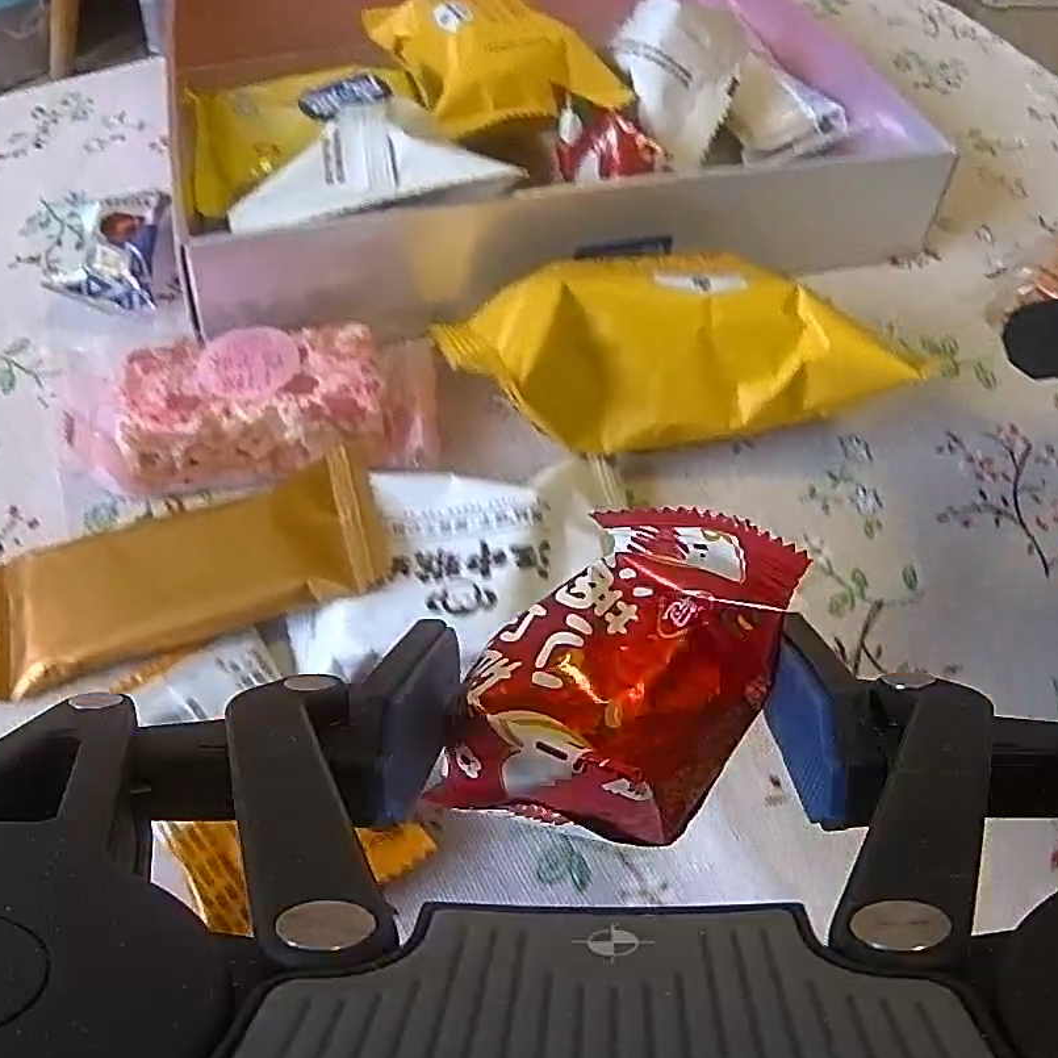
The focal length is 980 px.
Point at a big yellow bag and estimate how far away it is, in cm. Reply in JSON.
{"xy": [653, 352], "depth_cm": 23.1}
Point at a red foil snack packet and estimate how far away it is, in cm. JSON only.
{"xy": [602, 714], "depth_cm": 12.6}
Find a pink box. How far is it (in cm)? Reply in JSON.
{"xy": [398, 270], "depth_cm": 26.1}
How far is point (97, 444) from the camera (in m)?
0.22
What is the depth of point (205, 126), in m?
0.31
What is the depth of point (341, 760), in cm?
9.3
